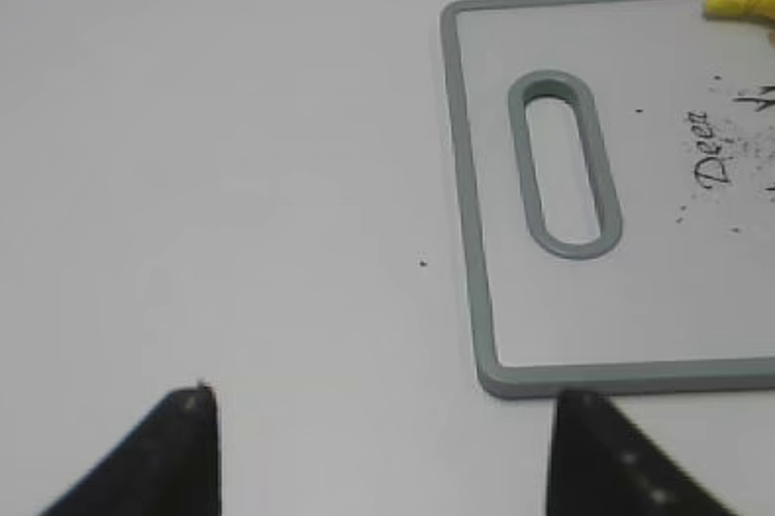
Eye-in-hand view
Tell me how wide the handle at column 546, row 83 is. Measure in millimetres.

Close to 39 mm.

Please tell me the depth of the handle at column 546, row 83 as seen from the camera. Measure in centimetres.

Close to 46.4 cm.

